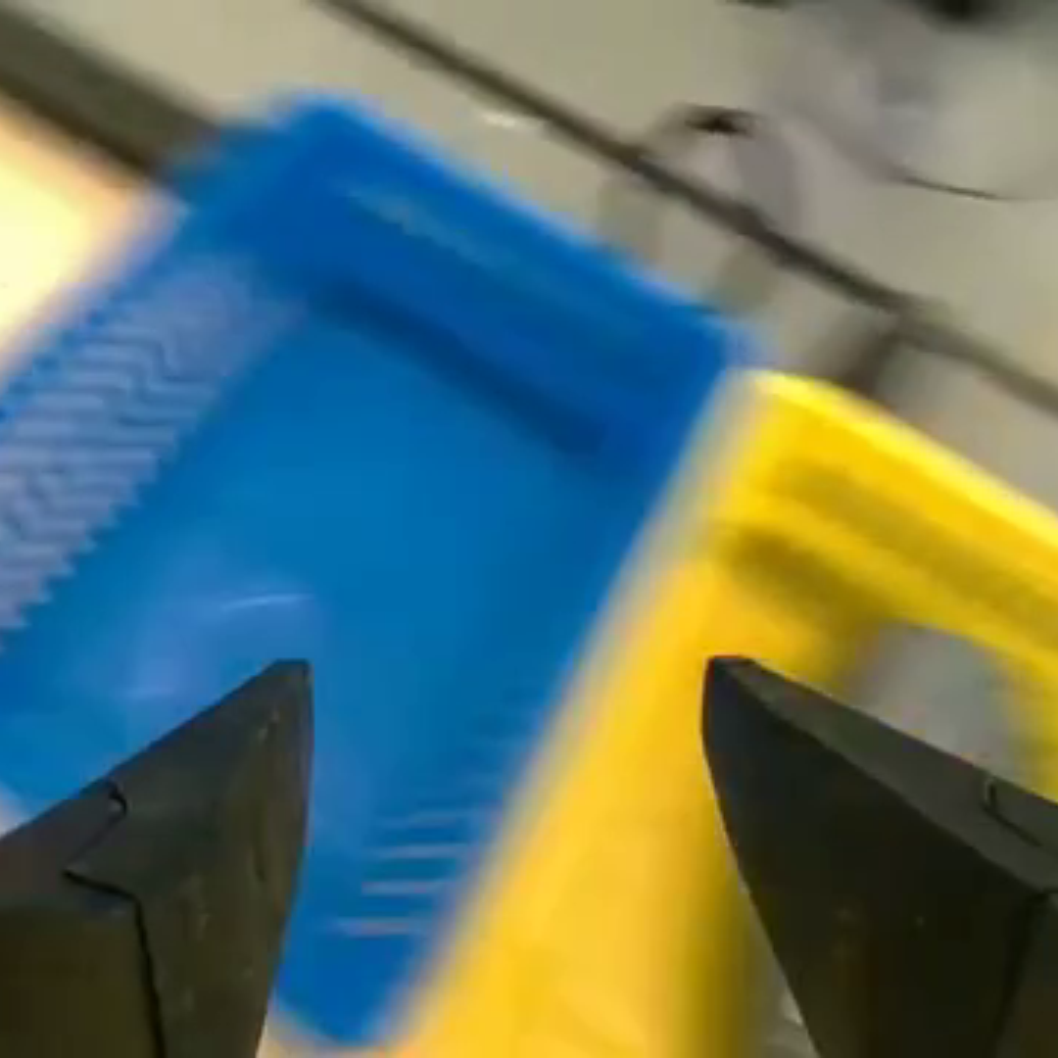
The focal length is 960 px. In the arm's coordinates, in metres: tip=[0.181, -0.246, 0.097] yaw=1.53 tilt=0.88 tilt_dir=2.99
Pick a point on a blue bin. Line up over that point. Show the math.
Blue bin: at (263, 504)
Where the gripper would land: (410, 846)
Offset right in the image ≈ -0.034 m
Offset up in the image ≈ 0.078 m
Image right, in the arm's axes = (cos(yaw), sin(yaw)) = (cos(1.53), sin(1.53)) = (0.041, 0.999)
Image up, in the arm's axes = (-sin(yaw), cos(yaw)) = (-0.999, 0.041)
Move = offset right × image right + offset up × image up = -0.034 × (0.041, 0.999) + 0.078 × (-0.999, 0.041) = (-0.079, -0.031) m
New position = tip + move = (0.181, -0.246) + (-0.079, -0.031) = (0.102, -0.277) m
Distance to move = √((-0.079)² + (-0.031)²) = 0.085 m
Lined up to begin with (within 0.02 m)? 0.085 ≥ 0.02, so no
